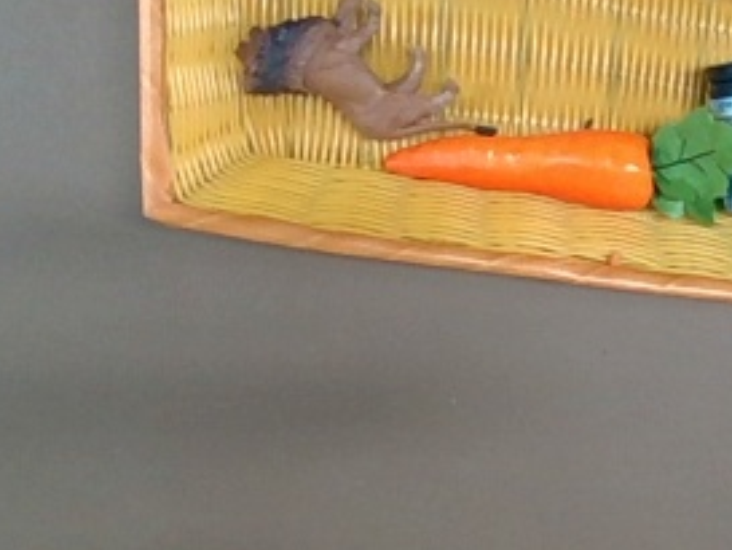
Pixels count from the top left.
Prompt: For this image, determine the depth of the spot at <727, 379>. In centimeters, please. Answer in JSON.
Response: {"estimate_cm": 57.4}

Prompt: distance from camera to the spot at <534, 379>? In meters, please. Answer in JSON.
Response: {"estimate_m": 0.590}

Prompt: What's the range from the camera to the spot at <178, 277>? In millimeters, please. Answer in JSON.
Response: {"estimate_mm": 608}

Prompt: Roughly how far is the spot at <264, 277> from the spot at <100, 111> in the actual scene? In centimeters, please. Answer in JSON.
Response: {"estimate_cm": 12.6}

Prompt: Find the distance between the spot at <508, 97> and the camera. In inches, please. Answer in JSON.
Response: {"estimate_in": 22.2}

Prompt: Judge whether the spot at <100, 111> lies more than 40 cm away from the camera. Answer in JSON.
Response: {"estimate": true}

